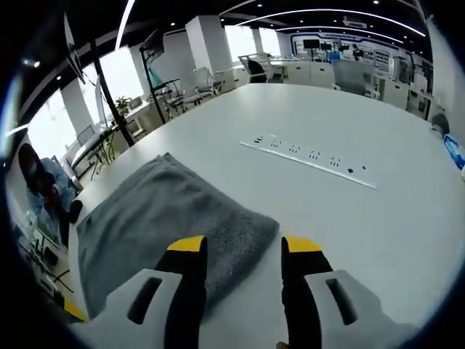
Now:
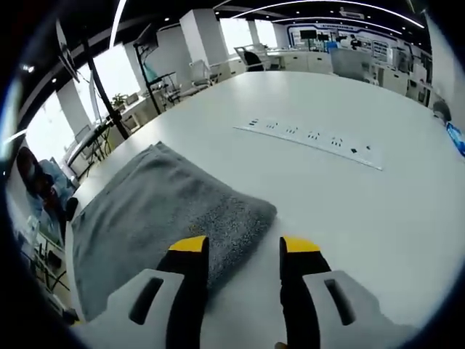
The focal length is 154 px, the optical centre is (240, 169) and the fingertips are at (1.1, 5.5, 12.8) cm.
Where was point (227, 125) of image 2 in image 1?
[233, 141]
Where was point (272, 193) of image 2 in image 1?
[277, 210]
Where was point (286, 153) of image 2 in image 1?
[288, 173]
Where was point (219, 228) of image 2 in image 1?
[228, 240]
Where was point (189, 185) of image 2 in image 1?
[200, 199]
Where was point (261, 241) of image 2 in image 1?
[265, 253]
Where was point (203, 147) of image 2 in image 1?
[210, 162]
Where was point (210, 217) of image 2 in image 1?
[220, 230]
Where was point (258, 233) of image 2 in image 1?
[262, 246]
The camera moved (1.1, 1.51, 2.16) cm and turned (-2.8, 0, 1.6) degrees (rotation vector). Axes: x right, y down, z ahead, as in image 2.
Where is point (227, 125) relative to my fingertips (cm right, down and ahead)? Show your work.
Same point in image 1: (233, 141)
Lens distortion: small
With the camera's turn undone = (233, 141) rotated by (2.8, 0, -1.6) degrees = (232, 133)
Parallax in y = 133 - 125 = 8 px, too small to triangulate
Depth by eye ≈ 32.9 cm
Right of the camera ≈ -2.7 cm
Down from the camera ≈ -9.8 cm
Offset = (right, down, depth) - fingertips = (-2.7, -9.8, 32.9) - (1.1, 5.5, 12.8) = (-3.8, -15.3, 20.1) cm
Between the fingers? no
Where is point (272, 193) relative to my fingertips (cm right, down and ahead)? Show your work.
Same point in image 1: (277, 210)
Lens distortion: small
With the camera's turn undone = (277, 210) rotated by (2.8, 0, -1.6) degrees = (278, 201)
Parallax in y = 201 - 193 = 8 px, too small to triangulate
Depth by eye ≈ 17.8 cm
Right of the camera = (x - centre x) × depth / focal length = (272 - 240) × 17.8 / 154 = 3.7 cm
Down from the camera = (y - centre y) × depth / focal length = (193 - 169) × 17.8 / 154 = 2.8 cm
Offset = (right, down, depth) - fingertips = (3.7, 2.8, 17.8) - (1.1, 5.5, 12.8) = (2.6, -2.7, 5.0) cm
Between the fingers? no
